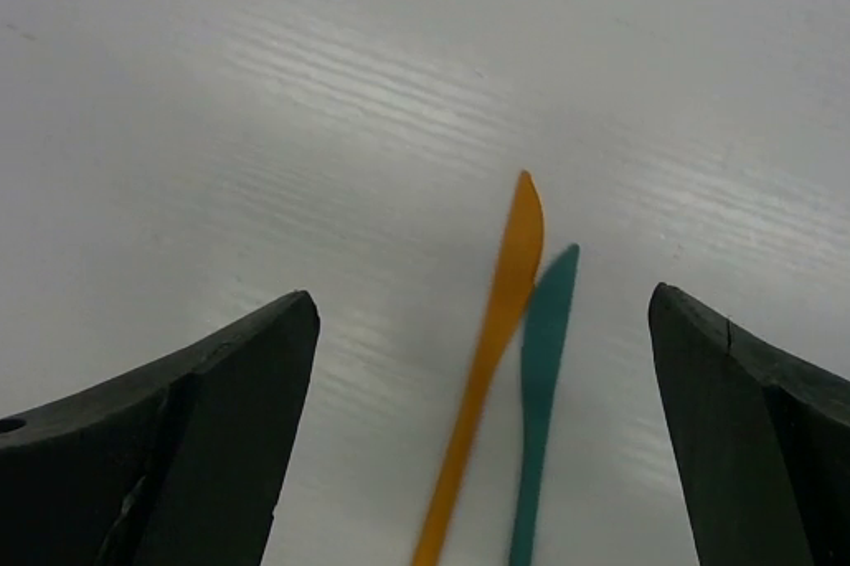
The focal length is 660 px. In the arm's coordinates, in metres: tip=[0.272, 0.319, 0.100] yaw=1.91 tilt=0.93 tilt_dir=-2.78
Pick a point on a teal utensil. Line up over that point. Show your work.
Teal utensil: pixel (552, 299)
Where the gripper would land: (497, 290)
Gap right in the image ≈ 0.018 m
Gap up in the image ≈ -0.003 m
Image right, in the arm's axes = (cos(yaw), sin(yaw)) = (cos(1.91), sin(1.91)) = (-0.333, 0.943)
Image up, in the arm's axes = (-sin(yaw), cos(yaw)) = (-0.943, -0.333)
Move = gap right * image right + gap up * image up = 0.018 * (-0.333, 0.943) + (-0.003) * (-0.943, -0.333) = (-0.003, 0.018) m
Target = tip + move = (0.272, 0.319) + (-0.003, 0.018) = (0.269, 0.337) m
Length of the move = sqrt((-0.003)^2 + 0.018^2) = 0.018 m
Lined up already (within 0.02 m)? 0.018 < 0.02, so yes
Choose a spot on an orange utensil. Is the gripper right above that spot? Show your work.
Orange utensil: pixel (525, 228)
Where the gripper would land: (497, 290)
Gap right in the image ≈ 0.009 m
Gap up in the image ≈ 0.020 m
Image right, in the arm's axes = (cos(yaw), sin(yaw)) = (cos(1.91), sin(1.91)) = (-0.333, 0.943)
Image up, in the arm's axes = (-sin(yaw), cos(yaw)) = (-0.943, -0.333)
Move = gap right * image right + gap up * image up = 0.009 * (-0.333, 0.943) + 0.020 * (-0.943, -0.333) = (-0.022, 0.002) m
Target = tip + move = (0.272, 0.319) + (-0.022, 0.002) = (0.250, 0.321) m
Length of the move = sqrt((-0.022)^2 + 0.002^2) = 0.022 m
Lined up (within 0.02 m)? 0.022 >= 0.02, so no
